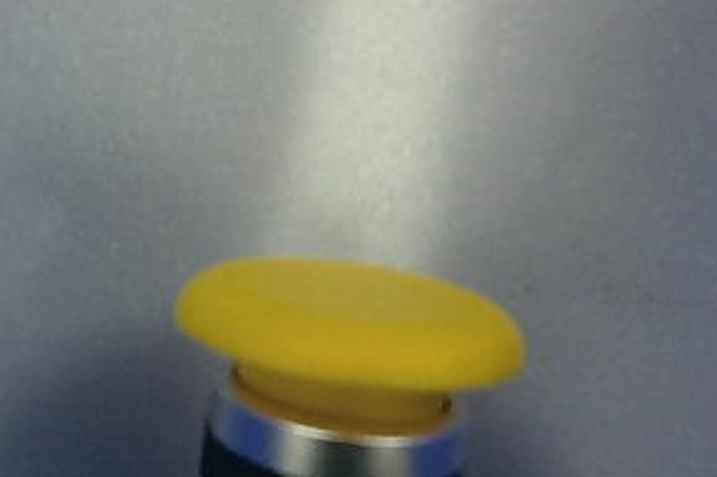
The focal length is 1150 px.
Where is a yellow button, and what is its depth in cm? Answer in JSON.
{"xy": [351, 344], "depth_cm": 13.0}
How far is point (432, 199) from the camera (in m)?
0.16
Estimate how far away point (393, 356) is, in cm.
13.0
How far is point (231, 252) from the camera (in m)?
0.16
